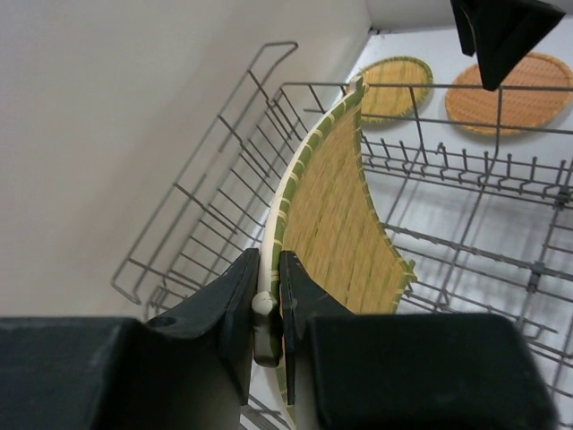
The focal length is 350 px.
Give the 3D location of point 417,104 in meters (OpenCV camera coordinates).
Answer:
(0.237, -0.212, 0.638)

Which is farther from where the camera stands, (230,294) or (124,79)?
(124,79)

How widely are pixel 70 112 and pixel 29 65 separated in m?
0.057

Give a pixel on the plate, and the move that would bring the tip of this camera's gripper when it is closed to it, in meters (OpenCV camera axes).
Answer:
[345,224], offset (0.046, -0.013, 0.097)

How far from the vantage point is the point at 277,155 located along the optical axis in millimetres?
644

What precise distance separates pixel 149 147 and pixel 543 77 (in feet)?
2.029

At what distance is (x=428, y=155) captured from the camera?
23.57 inches

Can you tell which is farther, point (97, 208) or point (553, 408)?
point (97, 208)

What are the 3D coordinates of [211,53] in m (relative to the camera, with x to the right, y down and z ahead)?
(-0.116, -0.251, 0.525)

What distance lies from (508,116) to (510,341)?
2.097 feet

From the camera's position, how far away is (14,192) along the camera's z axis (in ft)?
1.259

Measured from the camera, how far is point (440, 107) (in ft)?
2.086

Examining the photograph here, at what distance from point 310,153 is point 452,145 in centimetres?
49.8

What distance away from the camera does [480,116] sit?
574 mm

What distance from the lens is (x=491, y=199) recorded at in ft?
1.679

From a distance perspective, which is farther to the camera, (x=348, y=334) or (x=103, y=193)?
(x=103, y=193)

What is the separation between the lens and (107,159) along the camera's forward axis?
44.9 centimetres

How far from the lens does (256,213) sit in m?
0.640
